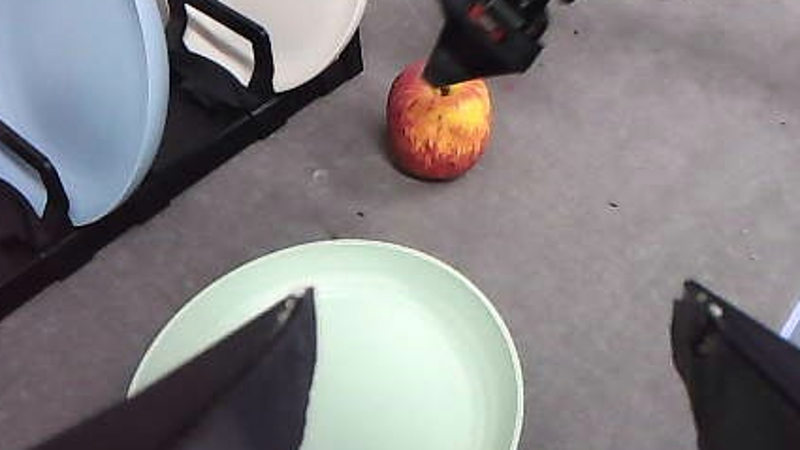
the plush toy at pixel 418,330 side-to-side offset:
not in the image
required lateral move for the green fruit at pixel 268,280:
not in the image
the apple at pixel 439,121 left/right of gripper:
left
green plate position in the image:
351,424
